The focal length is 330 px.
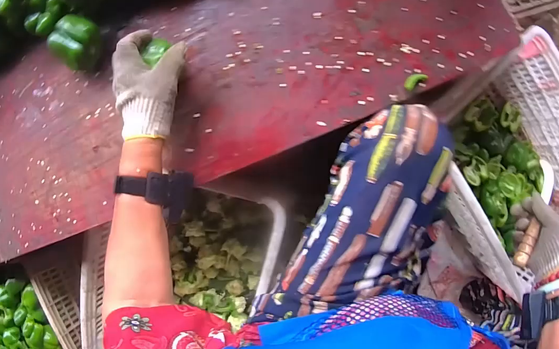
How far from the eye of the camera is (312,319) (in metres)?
0.32

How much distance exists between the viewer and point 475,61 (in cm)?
39.6

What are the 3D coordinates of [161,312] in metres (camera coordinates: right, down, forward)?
(-0.113, 0.139, 0.286)

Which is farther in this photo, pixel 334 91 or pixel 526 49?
pixel 526 49

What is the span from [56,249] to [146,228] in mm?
557

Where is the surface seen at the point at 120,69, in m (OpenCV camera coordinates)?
(-0.194, -0.125, 0.348)

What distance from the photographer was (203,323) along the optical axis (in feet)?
0.97

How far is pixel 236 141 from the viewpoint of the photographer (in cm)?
43.1

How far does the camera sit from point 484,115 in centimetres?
67.0

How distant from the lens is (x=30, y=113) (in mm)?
461

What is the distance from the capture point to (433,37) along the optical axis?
0.40 m

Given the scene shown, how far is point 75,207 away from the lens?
455 millimetres

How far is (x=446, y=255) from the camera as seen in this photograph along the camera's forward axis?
0.72 meters

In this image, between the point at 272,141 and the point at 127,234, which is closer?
the point at 127,234

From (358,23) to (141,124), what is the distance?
318 mm

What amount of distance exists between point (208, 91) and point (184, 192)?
0.14 meters

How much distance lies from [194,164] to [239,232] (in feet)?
1.03

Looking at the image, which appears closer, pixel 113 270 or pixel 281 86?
pixel 113 270

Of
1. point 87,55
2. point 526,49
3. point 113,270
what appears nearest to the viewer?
point 113,270

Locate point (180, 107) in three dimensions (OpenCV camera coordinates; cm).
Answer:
(-13.9, -9.3, 43.7)

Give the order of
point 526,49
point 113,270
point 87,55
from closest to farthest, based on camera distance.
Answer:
point 113,270
point 87,55
point 526,49

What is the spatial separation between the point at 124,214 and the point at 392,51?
400 millimetres

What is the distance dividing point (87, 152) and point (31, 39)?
0.28m
